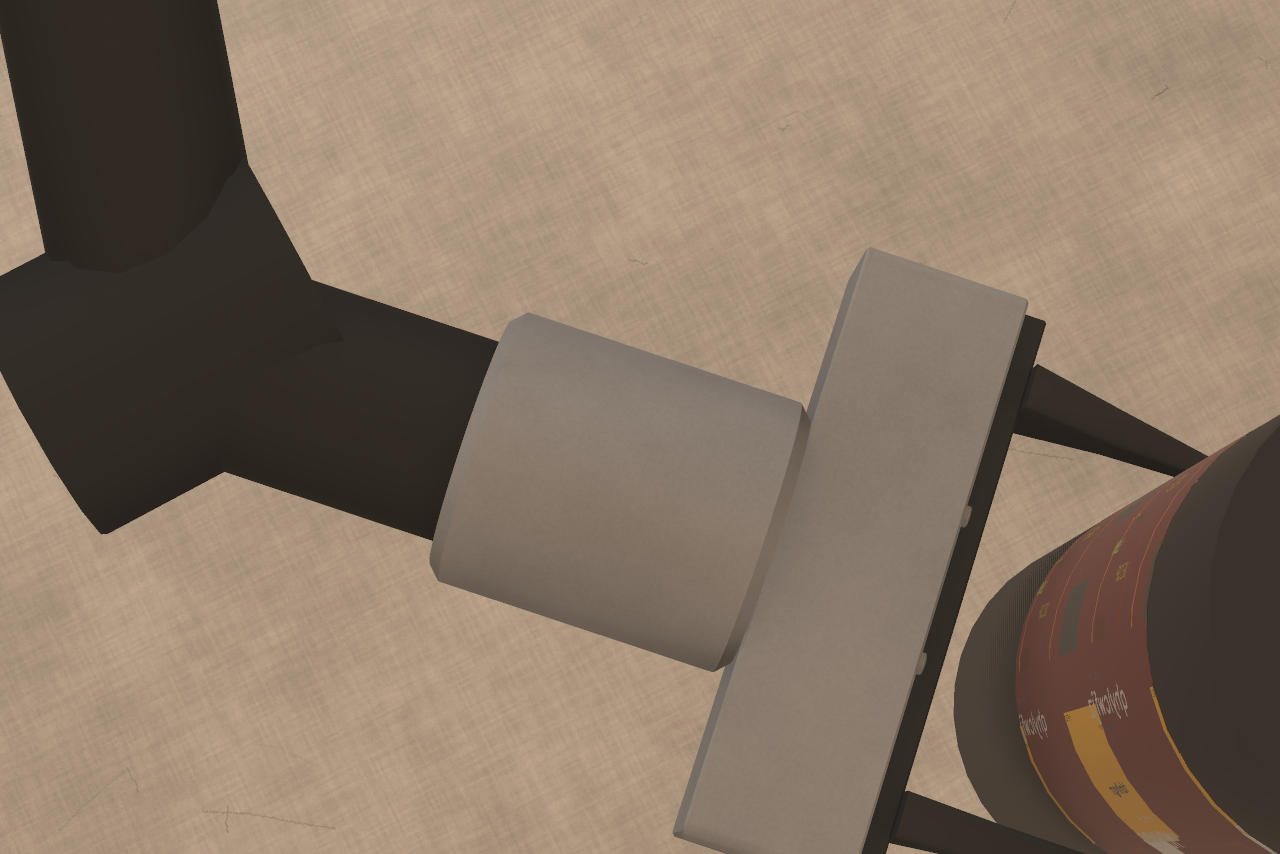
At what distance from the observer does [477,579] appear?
547mm

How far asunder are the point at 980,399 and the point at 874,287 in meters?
0.03

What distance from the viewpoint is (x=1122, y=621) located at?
1.527 feet

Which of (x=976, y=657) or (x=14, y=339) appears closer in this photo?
(x=14, y=339)

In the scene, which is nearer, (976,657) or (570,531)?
(570,531)

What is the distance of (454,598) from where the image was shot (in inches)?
33.87

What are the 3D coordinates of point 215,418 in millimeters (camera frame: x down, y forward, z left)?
(-2, 542, 91)

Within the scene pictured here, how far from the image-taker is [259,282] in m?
0.54

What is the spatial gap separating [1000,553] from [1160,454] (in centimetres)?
29.9

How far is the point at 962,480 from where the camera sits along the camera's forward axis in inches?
21.71

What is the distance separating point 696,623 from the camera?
54.0cm

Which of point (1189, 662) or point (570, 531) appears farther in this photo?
point (570, 531)

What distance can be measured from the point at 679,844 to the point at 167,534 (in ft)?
0.67

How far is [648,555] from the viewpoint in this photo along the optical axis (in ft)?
1.75

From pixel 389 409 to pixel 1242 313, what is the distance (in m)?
0.43

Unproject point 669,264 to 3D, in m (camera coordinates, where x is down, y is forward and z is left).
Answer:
(-0.057, 0.886, -0.010)

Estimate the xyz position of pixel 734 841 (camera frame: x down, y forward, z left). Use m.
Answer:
(0.088, 0.535, -0.020)

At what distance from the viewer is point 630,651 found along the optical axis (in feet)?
2.81

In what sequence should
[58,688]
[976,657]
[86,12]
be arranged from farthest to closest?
[58,688]
[976,657]
[86,12]

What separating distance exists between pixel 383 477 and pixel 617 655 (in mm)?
323

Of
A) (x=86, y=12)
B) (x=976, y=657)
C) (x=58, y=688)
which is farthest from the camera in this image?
(x=58, y=688)

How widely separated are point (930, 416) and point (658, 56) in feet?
1.24

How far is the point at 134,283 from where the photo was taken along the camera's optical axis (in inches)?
21.08
